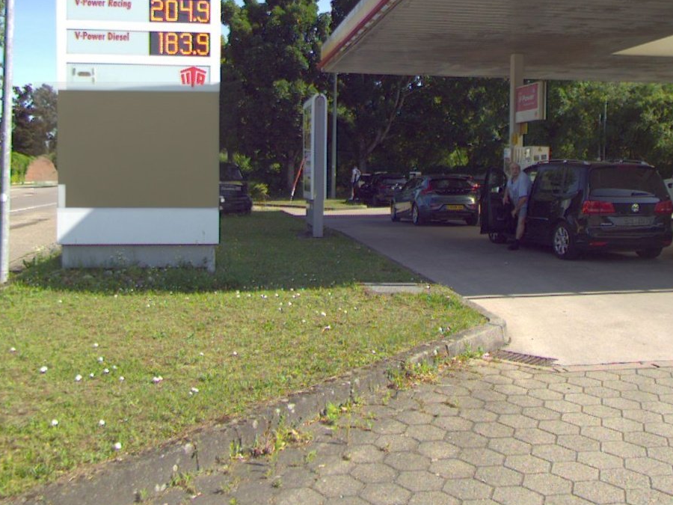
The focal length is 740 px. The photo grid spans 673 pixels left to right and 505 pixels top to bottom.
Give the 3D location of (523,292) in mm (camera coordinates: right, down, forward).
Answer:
(2039, 406, 8134)

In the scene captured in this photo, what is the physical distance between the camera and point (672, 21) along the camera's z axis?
18.1 meters

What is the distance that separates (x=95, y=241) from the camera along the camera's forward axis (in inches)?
365

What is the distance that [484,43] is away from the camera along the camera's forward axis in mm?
21369

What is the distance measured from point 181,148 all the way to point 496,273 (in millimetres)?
4275

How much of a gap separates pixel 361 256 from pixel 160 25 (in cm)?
380

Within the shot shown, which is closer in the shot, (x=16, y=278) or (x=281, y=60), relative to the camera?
(x=16, y=278)

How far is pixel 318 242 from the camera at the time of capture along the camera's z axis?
11319 millimetres

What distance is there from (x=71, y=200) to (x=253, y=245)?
287 cm

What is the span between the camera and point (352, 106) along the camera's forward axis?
42.4m

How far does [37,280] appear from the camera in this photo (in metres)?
7.69

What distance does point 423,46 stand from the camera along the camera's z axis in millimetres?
21739

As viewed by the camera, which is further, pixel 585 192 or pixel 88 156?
pixel 585 192

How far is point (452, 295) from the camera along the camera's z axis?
7065mm

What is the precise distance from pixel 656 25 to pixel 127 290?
651 inches

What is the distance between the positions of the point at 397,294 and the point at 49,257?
175 inches

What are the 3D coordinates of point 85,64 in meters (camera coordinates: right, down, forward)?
(-3.12, -2.24, 8.92)

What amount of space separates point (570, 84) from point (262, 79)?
52.0ft

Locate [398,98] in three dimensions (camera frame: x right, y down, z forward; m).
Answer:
(3.46, -8.23, 40.48)

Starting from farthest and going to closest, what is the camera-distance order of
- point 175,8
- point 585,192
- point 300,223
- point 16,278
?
point 300,223, point 585,192, point 175,8, point 16,278

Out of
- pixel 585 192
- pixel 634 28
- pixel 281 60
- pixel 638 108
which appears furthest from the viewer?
pixel 281 60

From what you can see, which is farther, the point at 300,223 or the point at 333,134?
the point at 333,134

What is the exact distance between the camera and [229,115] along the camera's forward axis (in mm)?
39358
